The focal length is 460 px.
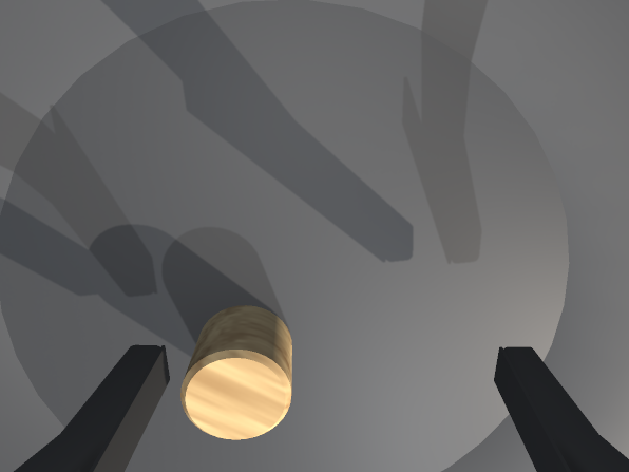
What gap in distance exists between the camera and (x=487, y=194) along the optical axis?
11.0 centimetres

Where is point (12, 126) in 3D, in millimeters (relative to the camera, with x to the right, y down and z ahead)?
(-63, -23, 100)

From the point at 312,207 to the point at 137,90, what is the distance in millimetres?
45

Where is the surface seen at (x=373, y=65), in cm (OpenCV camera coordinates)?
(1.3, -3.7, 10.0)

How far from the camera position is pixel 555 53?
0.096 m

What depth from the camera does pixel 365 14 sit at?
9.6cm

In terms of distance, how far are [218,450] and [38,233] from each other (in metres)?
0.075

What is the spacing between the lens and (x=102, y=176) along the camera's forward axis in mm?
106

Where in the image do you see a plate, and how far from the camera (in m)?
(335,211), 0.110 m

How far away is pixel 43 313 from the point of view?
0.117 metres

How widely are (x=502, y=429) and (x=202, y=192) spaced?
10.9 cm

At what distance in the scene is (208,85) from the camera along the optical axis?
0.328ft

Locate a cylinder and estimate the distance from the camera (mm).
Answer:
(240, 374), 99 mm

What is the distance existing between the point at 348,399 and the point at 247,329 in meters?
0.042

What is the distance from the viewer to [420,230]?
113mm

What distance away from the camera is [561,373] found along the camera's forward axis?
5.00 inches
